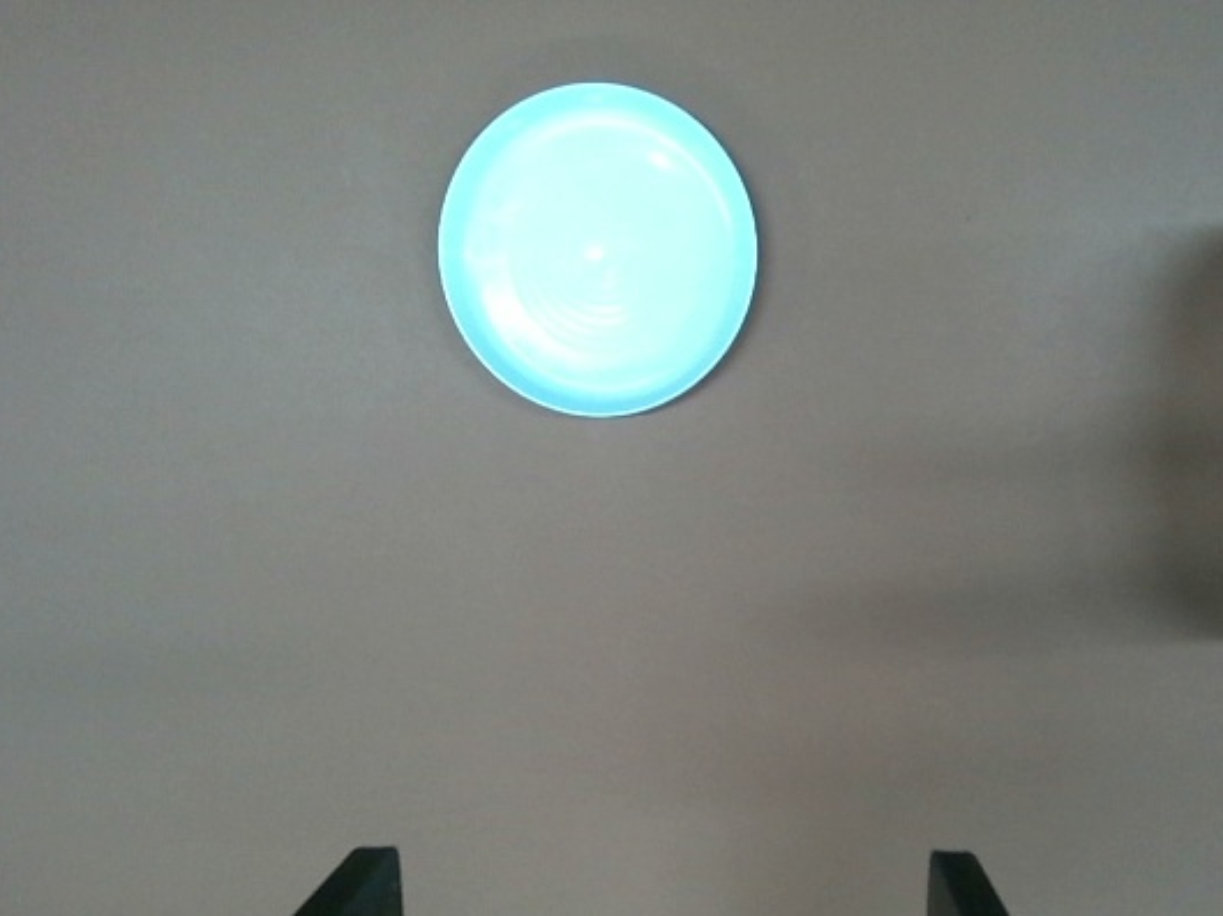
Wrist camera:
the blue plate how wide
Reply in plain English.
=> I'd estimate 18.5 cm.
